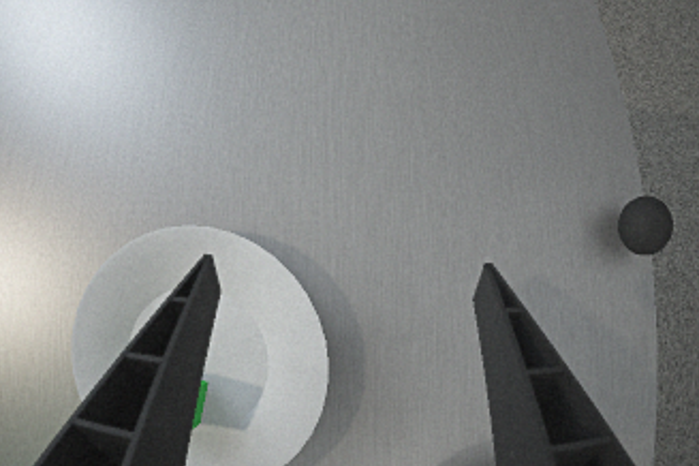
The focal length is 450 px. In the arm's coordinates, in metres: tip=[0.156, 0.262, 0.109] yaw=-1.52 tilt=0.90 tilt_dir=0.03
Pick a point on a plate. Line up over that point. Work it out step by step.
Plate: at (244, 353)
Where the gripper would land if lowered vertically: (342, 294)
Gap right in the picture ~ -0.055 m
Gap up in the picture ~ -0.038 m
Picture right, in the arm's axes = (cos(yaw), sin(yaw)) = (cos(-1.52), sin(-1.52)) = (0.051, -0.999)
Picture up, in the arm's axes = (-sin(yaw), cos(yaw)) = (0.999, 0.051)
Move = gap right * picture right + gap up * picture up = -0.055 * (0.051, -0.999) + (-0.038) * (0.999, 0.051) = (-0.041, 0.053) m
New position = tip + move = (0.156, 0.262) + (-0.041, 0.053) = (0.115, 0.315) m
Length of the move = sqrt((-0.041)**2 + 0.053**2) = 0.067 m
Lined up before moving (within 0.02 m)? 0.067 >= 0.02, so no
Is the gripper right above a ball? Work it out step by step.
Ball: at (646, 225)
Where the gripper would land if lowered vertically: (342, 294)
Gap right in the picture ~ 0.187 m
Gap up in the picture ~ 0.037 m
Picture right, in the arm's axes = (cos(yaw), sin(yaw)) = (cos(-1.52), sin(-1.52)) = (0.051, -0.999)
Picture up, in the arm's axes = (-sin(yaw), cos(yaw)) = (0.999, 0.051)
Move = gap right * picture right + gap up * picture up = 0.187 * (0.051, -0.999) + 0.037 * (0.999, 0.051) = (0.046, -0.185) m
New position = tip + move = (0.156, 0.262) + (0.046, -0.185) = (0.202, 0.077) m
Length of the move = sqrt(0.046**2 + (-0.185)**2) = 0.191 m
Lined up (within 0.02 m)? 0.191 >= 0.02, so no
